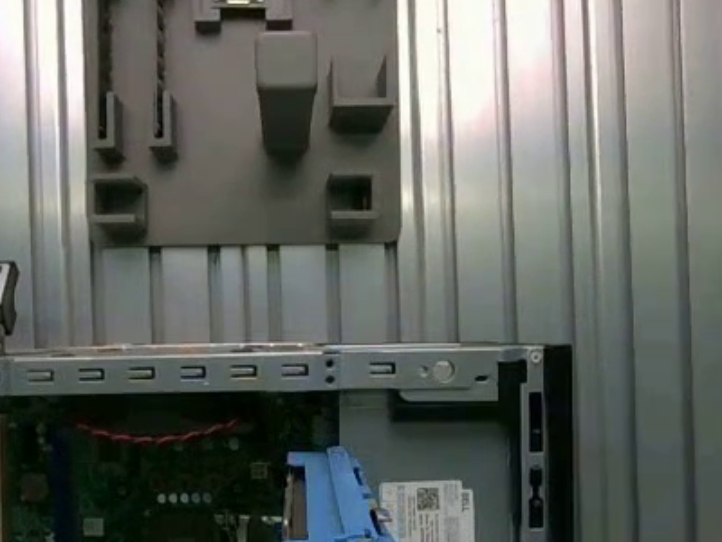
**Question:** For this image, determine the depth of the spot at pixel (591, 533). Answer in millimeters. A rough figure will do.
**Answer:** roughly 487 mm

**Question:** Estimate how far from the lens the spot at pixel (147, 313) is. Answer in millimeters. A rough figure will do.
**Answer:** roughly 470 mm

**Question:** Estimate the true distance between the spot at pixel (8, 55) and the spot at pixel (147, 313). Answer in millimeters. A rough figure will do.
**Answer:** roughly 200 mm

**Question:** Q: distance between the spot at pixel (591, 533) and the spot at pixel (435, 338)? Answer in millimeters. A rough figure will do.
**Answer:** roughly 171 mm

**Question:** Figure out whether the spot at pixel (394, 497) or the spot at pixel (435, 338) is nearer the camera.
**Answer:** the spot at pixel (394, 497)

